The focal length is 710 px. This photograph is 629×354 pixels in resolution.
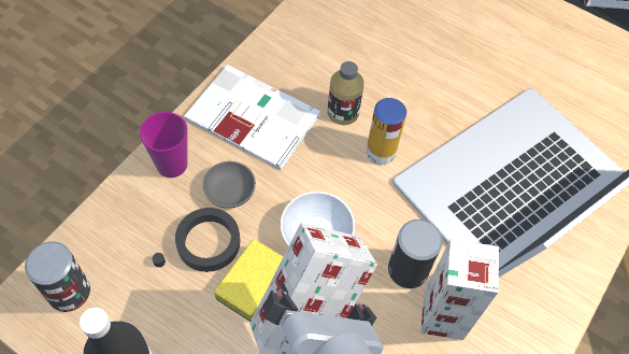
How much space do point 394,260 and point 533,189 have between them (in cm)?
30.5

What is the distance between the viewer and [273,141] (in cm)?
125.4

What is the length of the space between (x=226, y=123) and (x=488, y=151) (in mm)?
471

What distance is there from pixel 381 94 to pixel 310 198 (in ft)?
0.91

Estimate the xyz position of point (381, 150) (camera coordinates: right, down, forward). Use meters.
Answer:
(0.114, -0.046, 1.207)

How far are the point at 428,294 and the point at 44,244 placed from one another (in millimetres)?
571

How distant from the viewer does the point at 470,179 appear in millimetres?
1231

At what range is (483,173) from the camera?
48.73 inches

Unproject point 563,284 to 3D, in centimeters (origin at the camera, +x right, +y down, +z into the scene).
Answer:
(40.3, 17.4, 115.4)

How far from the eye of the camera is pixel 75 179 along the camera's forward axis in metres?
2.05

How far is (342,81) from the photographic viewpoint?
1204 mm

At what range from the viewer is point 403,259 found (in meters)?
1.06

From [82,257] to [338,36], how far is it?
0.64m

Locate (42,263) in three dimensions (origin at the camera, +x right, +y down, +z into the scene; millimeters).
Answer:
(-386, 122, 1003)

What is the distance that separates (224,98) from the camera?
1.30m

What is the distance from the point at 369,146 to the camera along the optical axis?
122.7 centimetres

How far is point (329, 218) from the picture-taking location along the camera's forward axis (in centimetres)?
118.6
